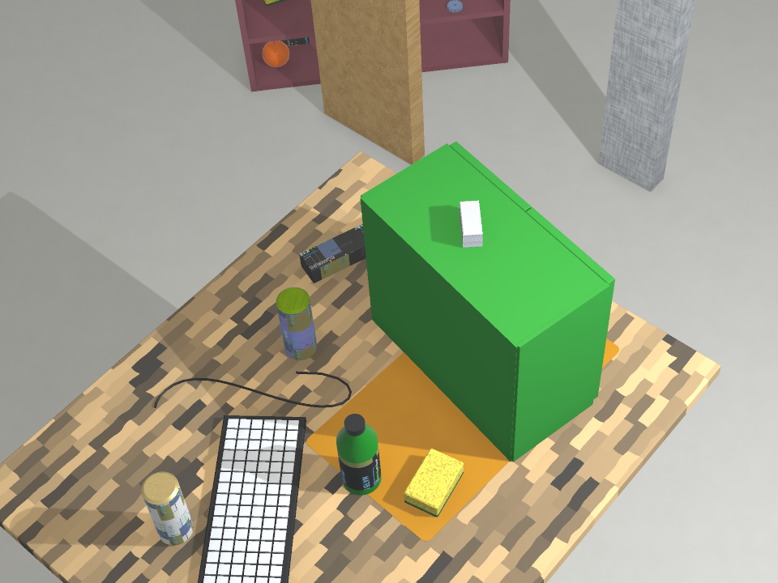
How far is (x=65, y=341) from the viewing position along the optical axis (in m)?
3.18

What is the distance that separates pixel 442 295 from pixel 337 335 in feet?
1.11

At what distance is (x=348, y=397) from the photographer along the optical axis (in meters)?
2.06

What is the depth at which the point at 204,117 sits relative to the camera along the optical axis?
3.63 metres

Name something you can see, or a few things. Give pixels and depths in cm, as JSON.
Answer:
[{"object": "sponge", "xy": [433, 482], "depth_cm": 193.3}]

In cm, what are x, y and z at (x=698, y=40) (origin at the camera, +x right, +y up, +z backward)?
(89.0, 72.0, -372.7)

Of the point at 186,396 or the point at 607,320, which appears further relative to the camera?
the point at 186,396

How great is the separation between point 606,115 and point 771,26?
77.8 cm

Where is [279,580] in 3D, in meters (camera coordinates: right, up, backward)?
(-0.157, -0.415, -1.864)

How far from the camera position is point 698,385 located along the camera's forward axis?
205.3cm

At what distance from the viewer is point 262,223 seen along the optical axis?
3.38 m

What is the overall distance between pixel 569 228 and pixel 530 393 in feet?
4.97

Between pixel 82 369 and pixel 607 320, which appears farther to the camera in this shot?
pixel 82 369

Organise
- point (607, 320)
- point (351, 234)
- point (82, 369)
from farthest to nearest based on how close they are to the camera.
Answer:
point (82, 369) → point (351, 234) → point (607, 320)

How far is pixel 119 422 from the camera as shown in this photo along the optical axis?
2.06 m

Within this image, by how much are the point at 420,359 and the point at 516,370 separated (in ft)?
1.02

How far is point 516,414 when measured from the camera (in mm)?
1876

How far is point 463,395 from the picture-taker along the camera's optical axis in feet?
6.56
